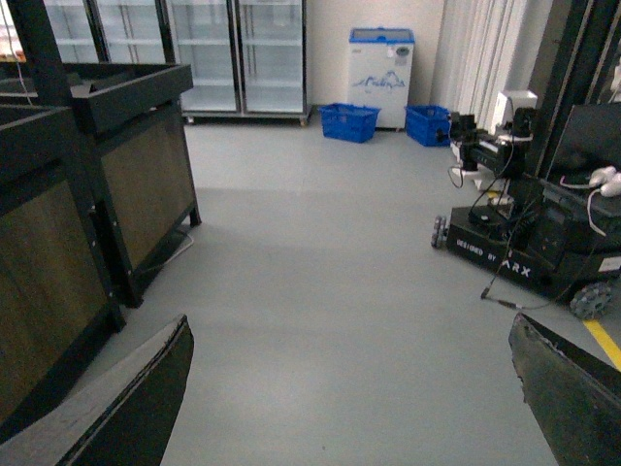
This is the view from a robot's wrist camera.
Looking through the camera, pixel (110, 408) is about 2.6 in away.
The distance separating pixel (162, 352) and pixel (579, 351) is roughly 3.5 in.
The distance of pixel (147, 373) from pixel (573, 312) is about 62.3 in.
Measured from the camera, pixel (579, 351) is 3.2 in away.
Measured in 3D, the distance from pixel (114, 422) to pixel (110, 408) is 0.1 in.
